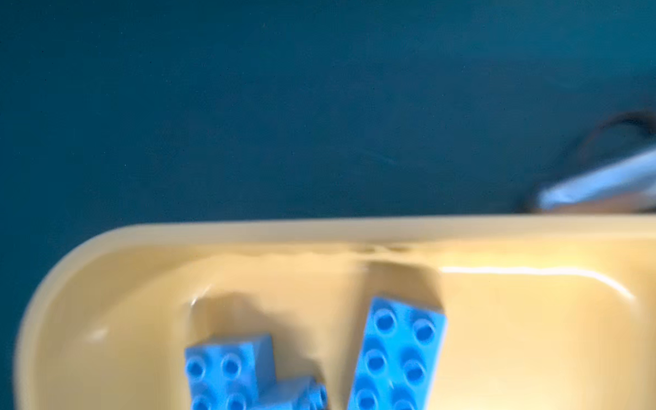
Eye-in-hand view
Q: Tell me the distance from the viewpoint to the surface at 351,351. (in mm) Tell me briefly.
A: About 167 mm from the camera.
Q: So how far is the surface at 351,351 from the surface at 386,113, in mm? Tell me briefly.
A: That's roughly 103 mm.
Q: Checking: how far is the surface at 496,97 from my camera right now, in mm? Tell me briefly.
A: Around 160 mm.
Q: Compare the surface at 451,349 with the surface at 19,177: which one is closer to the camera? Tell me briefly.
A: That's the surface at 451,349.
